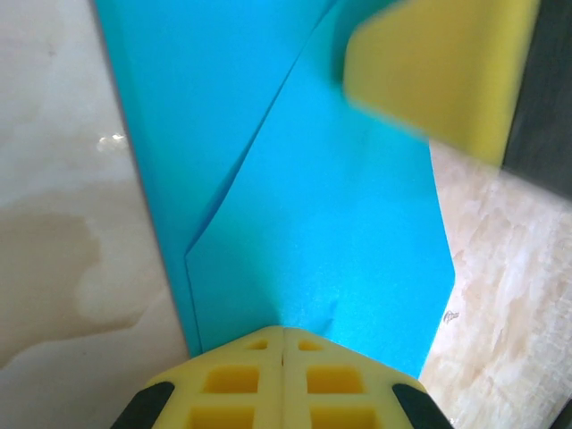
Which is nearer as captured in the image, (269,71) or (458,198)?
(269,71)

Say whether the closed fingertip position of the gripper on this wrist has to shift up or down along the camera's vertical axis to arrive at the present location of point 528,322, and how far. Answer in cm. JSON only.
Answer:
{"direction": "down", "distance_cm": 3.6}

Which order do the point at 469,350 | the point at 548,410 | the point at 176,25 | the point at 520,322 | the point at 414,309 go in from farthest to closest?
the point at 548,410 → the point at 520,322 → the point at 469,350 → the point at 414,309 → the point at 176,25

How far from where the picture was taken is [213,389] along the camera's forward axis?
2.80 inches

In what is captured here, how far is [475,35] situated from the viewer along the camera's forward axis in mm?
53

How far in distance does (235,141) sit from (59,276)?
0.04 meters

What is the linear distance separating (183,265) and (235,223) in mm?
15

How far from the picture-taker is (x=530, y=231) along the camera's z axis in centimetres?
19.7

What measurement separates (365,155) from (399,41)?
0.122 ft

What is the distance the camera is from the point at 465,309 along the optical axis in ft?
0.54

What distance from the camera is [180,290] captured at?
7.4cm

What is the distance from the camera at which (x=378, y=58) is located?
7.1 cm

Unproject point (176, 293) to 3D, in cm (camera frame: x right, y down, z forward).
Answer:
(-2.2, 1.6, 7.4)

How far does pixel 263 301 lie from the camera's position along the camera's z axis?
0.09 metres

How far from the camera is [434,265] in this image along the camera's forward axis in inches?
5.42

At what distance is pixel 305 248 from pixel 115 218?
0.05m

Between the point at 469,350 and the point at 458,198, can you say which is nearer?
the point at 458,198

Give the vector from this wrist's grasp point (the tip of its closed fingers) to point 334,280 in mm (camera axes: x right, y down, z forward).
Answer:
(15, -16, 9)

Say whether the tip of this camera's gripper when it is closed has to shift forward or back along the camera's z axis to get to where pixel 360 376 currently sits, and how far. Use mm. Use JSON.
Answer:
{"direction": "back", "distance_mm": 27}

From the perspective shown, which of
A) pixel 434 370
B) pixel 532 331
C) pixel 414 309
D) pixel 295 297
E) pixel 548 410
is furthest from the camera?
pixel 548 410

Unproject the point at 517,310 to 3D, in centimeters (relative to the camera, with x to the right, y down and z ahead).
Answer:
(14.4, 5.7, 21.2)

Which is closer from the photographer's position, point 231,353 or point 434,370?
point 231,353

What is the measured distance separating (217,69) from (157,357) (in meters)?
0.06

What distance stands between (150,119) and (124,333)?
0.04 metres

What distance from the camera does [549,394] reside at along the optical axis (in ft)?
1.04

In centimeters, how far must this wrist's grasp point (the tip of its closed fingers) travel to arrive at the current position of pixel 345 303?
2.5

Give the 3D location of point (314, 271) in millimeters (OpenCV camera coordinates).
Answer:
(9, 15, 97)
